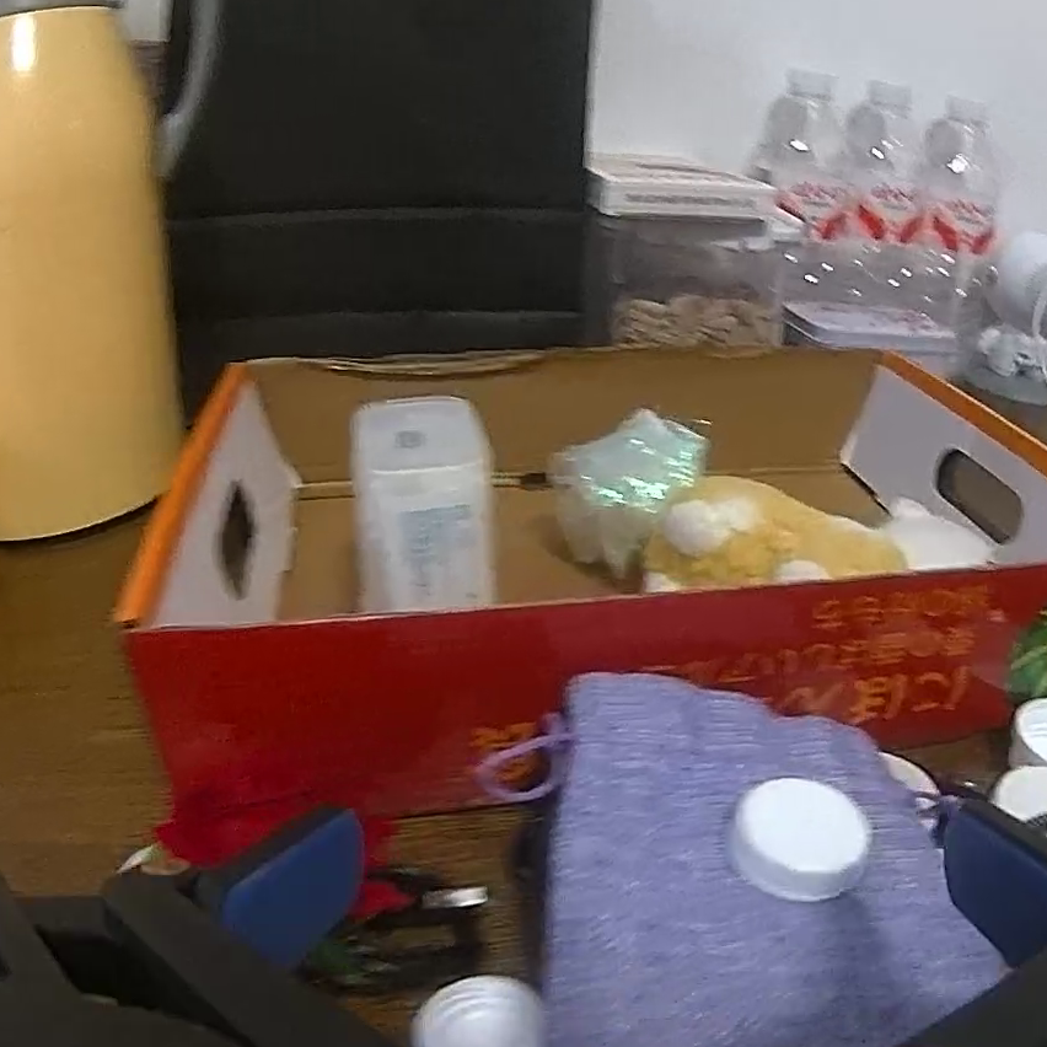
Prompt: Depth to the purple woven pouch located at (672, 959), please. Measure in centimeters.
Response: approx. 16.6cm

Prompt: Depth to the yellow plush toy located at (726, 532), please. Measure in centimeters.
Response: approx. 30.5cm

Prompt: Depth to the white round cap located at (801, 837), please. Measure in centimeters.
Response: approx. 18.7cm

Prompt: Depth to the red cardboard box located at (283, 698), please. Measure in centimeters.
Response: approx. 22.0cm

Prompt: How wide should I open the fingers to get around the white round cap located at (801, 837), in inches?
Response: approx. 1.2in

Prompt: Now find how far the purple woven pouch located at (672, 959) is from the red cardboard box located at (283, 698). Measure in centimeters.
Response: approx. 12.0cm

